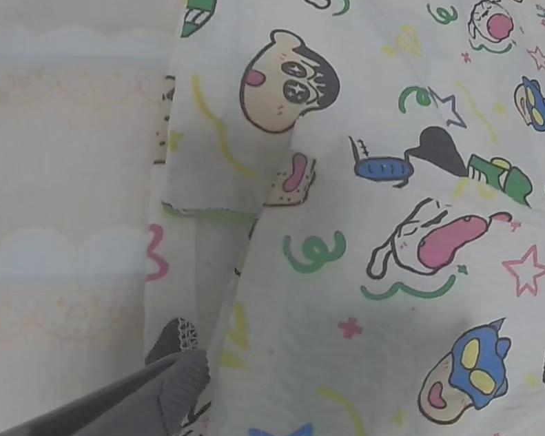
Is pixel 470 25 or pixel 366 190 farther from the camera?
pixel 470 25

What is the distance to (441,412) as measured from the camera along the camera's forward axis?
0.118m

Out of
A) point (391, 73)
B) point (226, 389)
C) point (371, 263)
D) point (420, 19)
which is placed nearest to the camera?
point (226, 389)

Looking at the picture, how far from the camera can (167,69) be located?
0.134 m

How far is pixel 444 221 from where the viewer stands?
12.8 centimetres

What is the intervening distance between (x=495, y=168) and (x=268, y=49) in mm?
130

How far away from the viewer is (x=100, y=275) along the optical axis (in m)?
0.117

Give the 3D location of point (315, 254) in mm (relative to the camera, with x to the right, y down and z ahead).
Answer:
(15, 13, 125)

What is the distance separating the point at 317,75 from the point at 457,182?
0.073m

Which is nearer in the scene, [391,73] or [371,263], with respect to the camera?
[371,263]

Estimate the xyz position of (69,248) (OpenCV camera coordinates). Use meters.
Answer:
(-0.067, 0.010, 0.116)

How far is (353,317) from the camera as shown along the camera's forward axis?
12.1cm

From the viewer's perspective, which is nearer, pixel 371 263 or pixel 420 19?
pixel 371 263

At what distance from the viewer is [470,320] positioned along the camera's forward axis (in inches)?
5.05

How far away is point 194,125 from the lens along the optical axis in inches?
5.05

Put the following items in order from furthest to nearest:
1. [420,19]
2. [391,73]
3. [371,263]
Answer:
[420,19] → [391,73] → [371,263]

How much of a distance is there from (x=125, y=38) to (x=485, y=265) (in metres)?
0.173

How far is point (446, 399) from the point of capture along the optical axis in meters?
0.120

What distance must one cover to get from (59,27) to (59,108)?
35 mm

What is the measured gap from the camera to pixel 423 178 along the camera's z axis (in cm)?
12.6

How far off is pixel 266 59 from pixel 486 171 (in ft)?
0.405

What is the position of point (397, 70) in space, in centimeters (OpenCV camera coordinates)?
(5.5, -6.7, 14.7)

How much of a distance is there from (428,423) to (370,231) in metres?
0.077
